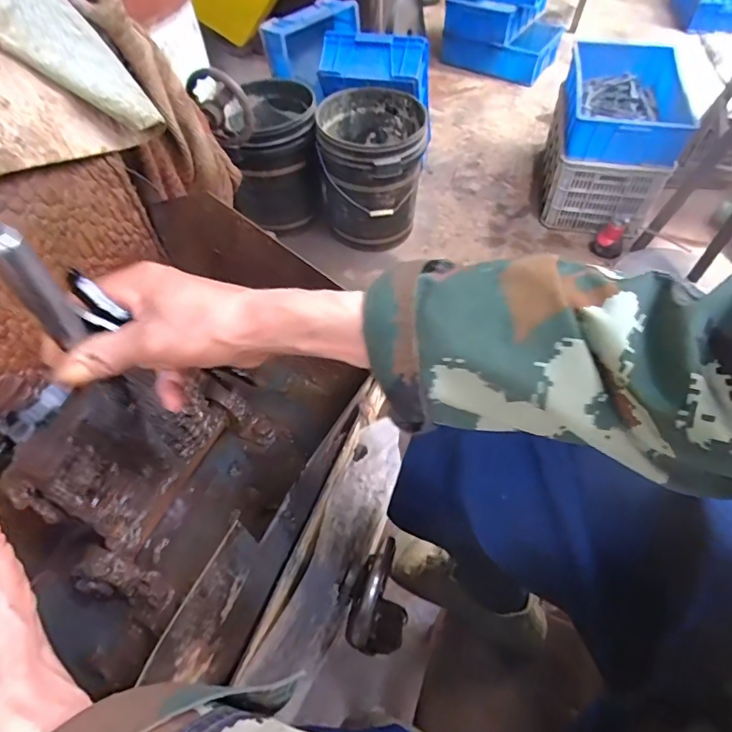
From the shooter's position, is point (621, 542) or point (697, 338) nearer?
point (697, 338)

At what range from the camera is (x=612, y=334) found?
0.260 metres

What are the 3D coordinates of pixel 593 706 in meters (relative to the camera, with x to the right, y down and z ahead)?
(0.147, 0.220, 0.319)

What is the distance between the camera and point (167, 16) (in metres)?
1.604

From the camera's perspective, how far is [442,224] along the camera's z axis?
1989mm

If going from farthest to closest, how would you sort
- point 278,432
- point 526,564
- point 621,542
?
point 278,432
point 526,564
point 621,542

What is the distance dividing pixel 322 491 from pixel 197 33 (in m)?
1.820

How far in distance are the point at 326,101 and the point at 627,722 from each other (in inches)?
73.81

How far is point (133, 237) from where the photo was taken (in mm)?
540

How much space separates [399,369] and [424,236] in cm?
172.5

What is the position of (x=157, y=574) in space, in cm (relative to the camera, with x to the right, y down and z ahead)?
(-21.0, 21.1, 49.8)

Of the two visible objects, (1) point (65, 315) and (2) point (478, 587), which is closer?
(1) point (65, 315)

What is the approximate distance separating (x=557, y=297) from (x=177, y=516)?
0.468 m

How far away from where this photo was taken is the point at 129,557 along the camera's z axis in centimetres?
48.6

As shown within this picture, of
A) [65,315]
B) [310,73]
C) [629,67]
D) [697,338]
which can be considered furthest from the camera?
[310,73]

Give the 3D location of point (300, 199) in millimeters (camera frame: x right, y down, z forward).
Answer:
(-252, -643, 1902)

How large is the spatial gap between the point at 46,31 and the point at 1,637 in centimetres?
47.4

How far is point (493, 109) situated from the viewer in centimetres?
252.0

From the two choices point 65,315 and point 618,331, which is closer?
point 618,331

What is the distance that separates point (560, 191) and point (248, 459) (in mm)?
1670

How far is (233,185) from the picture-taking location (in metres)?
0.727

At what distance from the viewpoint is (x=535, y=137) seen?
7.762 ft

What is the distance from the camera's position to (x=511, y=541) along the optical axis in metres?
0.375
